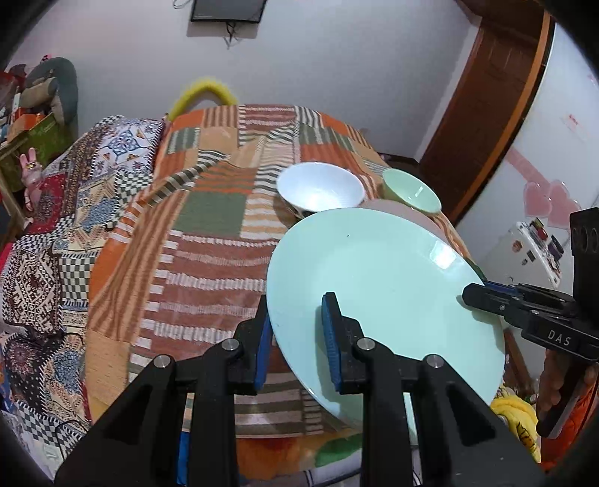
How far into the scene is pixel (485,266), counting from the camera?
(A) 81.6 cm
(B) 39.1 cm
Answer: A
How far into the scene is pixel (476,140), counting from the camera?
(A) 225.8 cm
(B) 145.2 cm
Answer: B
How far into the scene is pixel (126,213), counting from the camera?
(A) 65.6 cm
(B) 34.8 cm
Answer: B
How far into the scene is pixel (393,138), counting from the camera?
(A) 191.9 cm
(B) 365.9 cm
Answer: A
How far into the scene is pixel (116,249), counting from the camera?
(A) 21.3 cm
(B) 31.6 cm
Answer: B
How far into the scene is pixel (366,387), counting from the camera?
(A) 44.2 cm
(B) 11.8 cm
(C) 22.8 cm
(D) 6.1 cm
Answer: D
